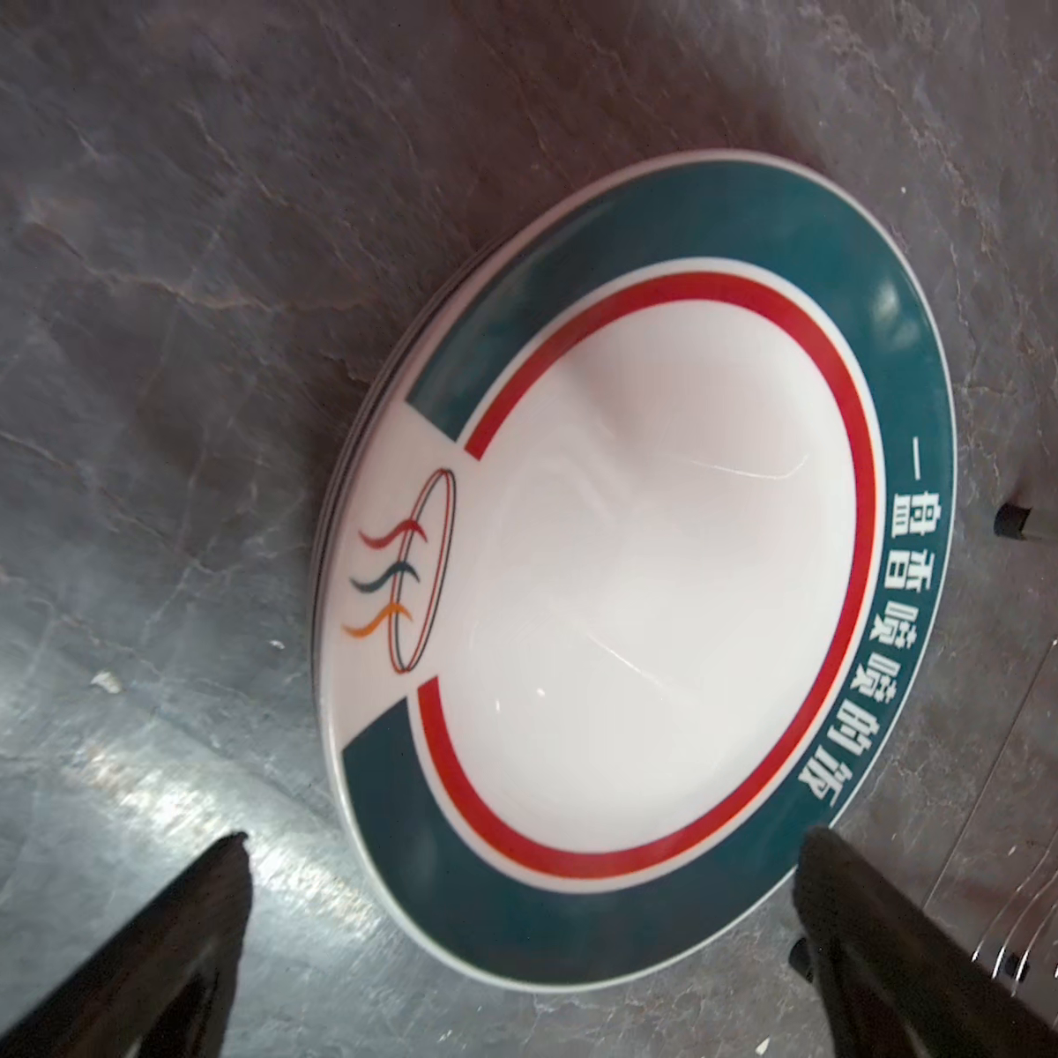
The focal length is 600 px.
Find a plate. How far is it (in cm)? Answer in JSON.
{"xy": [633, 548], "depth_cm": 15.7}
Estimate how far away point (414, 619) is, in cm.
12.3
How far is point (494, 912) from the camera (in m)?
0.144
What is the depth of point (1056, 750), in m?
0.406
